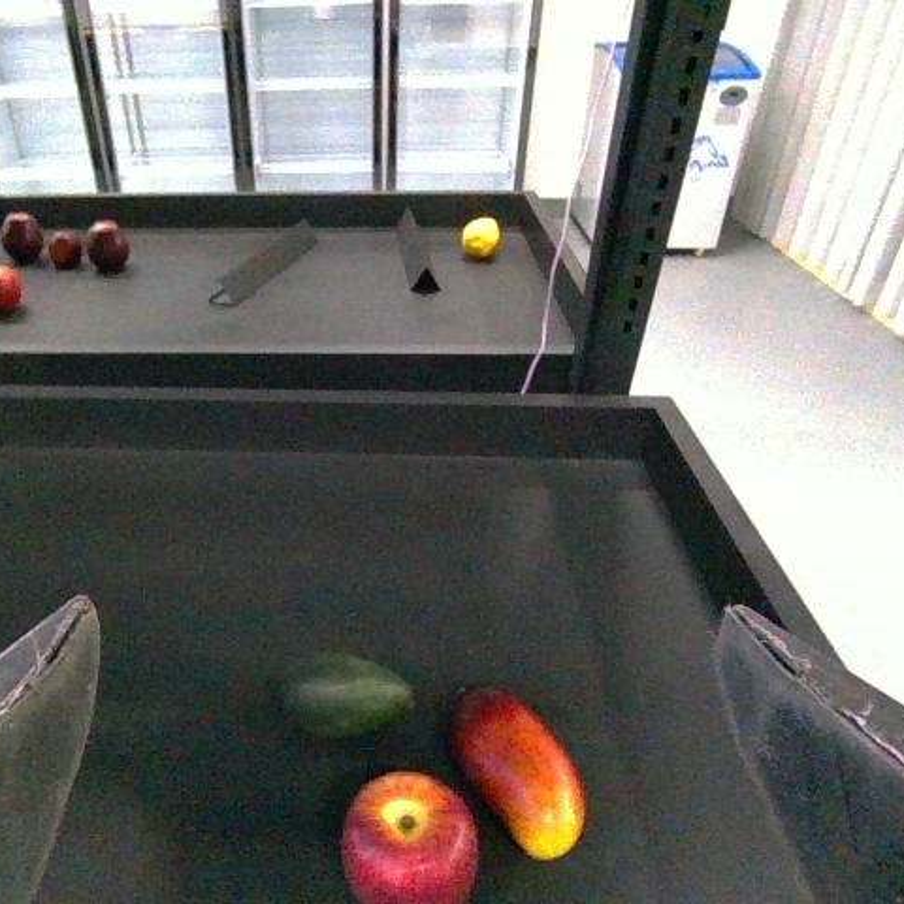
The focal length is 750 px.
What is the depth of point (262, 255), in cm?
137.2
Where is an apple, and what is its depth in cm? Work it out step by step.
Position in the image: (405, 840)
Opposite edges: (341, 837), (477, 837)
Size in the image = 477 - 341 = 136 px
Actual size ~ 7.8 cm
Distance from the camera = focal length * actual size / size in the image = 750 * 7.8 / 136 = 43.0 cm
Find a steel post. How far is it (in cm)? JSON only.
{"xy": [646, 187], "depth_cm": 70.8}
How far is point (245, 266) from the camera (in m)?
1.32
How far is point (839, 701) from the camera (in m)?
0.08
